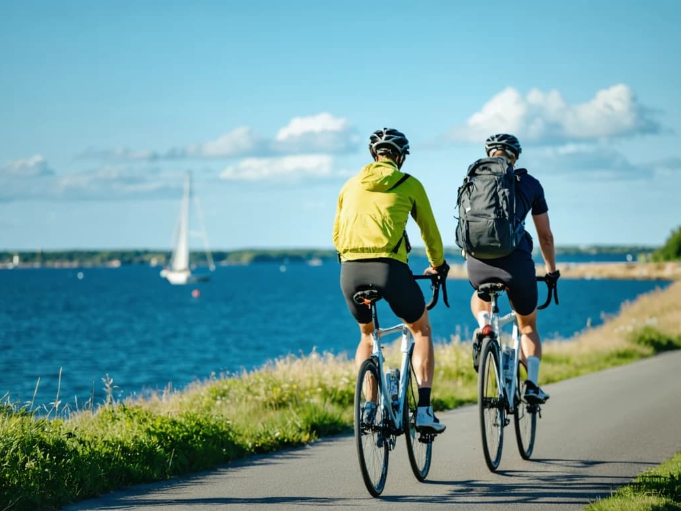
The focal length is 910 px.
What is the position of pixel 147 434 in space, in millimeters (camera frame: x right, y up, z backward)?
(-1570, -1451, -7410)

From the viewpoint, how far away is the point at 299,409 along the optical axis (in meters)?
9.90

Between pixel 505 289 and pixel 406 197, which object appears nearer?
pixel 406 197

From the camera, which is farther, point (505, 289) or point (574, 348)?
point (574, 348)

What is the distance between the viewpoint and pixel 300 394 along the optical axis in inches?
432

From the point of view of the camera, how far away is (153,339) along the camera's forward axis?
179 ft

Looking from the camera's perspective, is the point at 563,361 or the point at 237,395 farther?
the point at 563,361

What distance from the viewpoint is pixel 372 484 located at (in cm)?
619

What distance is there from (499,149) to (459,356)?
361 inches

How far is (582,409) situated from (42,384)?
25146 mm

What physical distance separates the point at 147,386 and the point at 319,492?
25.2 metres

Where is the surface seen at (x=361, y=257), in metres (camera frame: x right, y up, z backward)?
(0.14, -0.01, -6.05)

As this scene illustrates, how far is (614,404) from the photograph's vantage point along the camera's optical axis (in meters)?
11.3

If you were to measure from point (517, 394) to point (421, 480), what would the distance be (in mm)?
1247

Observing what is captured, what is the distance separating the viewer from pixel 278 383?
11041mm

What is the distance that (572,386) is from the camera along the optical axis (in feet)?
44.9

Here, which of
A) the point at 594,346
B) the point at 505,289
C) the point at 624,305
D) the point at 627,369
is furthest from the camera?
the point at 624,305

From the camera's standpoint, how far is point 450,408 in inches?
464

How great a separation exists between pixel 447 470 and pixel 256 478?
1544 millimetres

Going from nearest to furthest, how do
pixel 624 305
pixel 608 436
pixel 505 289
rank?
pixel 505 289
pixel 608 436
pixel 624 305

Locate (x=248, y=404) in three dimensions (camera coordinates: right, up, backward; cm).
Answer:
(-107, -173, -1064)

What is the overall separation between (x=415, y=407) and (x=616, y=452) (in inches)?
97.4

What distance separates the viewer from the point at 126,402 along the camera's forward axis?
9974mm
